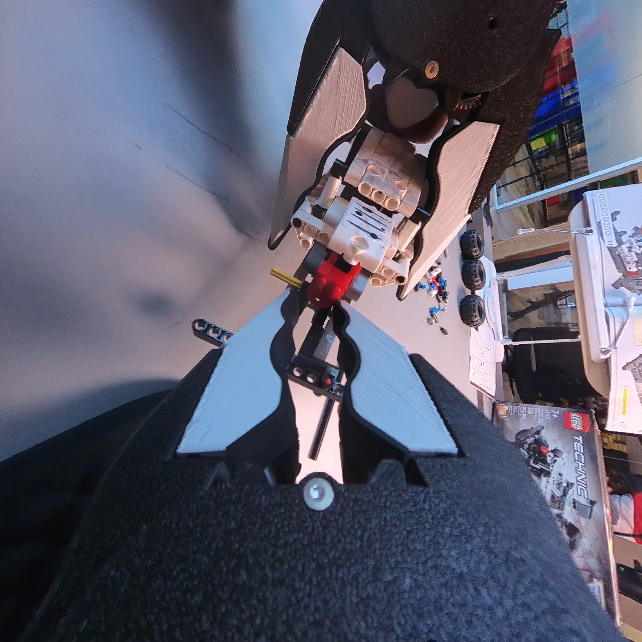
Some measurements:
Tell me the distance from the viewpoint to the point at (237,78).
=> 19.3 cm.
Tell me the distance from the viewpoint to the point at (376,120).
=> 16.2 cm.
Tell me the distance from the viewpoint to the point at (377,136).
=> 15.6 cm.
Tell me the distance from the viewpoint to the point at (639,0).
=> 293.6 cm.
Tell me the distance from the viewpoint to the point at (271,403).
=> 7.4 cm.
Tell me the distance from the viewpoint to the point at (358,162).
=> 14.0 cm.
